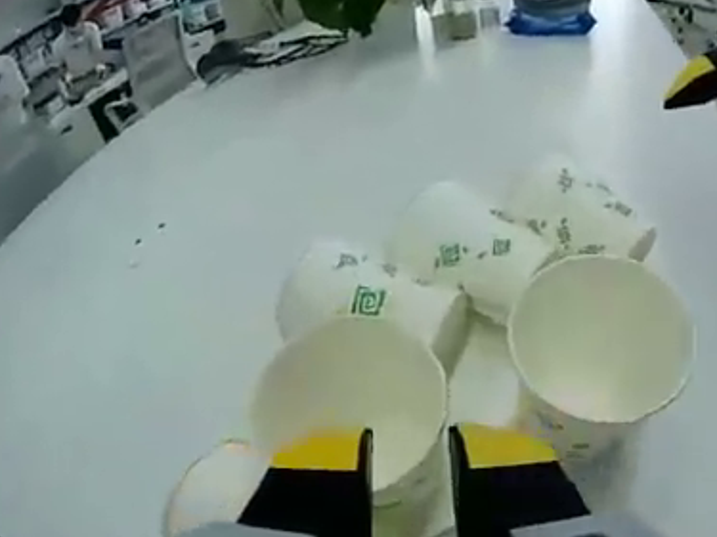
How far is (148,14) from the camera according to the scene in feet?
11.668

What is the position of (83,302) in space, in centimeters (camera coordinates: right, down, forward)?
(-31.4, 4.4, 37.9)

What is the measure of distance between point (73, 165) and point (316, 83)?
89.07 inches

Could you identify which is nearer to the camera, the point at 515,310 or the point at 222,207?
the point at 515,310

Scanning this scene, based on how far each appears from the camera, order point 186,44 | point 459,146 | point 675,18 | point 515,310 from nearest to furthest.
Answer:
1. point 515,310
2. point 459,146
3. point 186,44
4. point 675,18

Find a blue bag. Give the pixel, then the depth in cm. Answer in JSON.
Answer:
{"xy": [553, 23], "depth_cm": 58.2}

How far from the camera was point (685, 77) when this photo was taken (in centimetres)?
17.9

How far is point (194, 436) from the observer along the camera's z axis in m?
0.232

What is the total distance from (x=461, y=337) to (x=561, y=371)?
7.8 cm

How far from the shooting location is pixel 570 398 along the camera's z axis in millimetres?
133

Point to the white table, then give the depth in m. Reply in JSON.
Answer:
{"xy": [152, 260], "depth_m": 0.391}

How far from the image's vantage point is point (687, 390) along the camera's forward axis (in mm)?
160

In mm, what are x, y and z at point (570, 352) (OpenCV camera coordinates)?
(82, 35, 141)

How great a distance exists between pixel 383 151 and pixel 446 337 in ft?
0.901

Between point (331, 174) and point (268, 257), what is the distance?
0.395ft

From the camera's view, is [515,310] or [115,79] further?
[115,79]

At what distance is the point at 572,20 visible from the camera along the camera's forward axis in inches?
22.21

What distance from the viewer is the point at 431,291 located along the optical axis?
196 millimetres

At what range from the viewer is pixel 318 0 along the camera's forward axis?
0.640 metres
